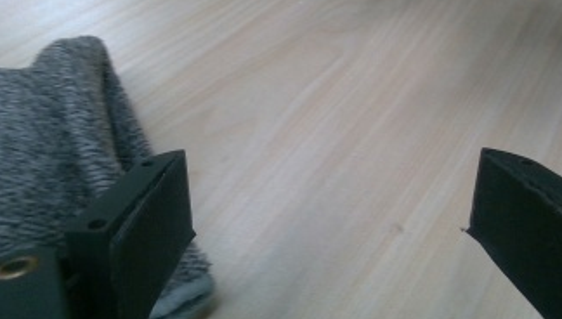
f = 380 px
Check if the point at x=379, y=42 is closer to camera than the point at x=285, y=300. Reply YES or NO.
NO.
Which is closer to where the photo was taken from, the point at x=212, y=316 or the point at x=316, y=123?
Should be the point at x=212, y=316.
What's the z-distance of the point at x=490, y=214 from the camera, in centimetres?
Its depth is about 8.8 cm.
Work out how far the point at x=290, y=177 is from the camera's viewpoint. Report lengths in centimetres.
It's roughly 17.8 cm from the lens.
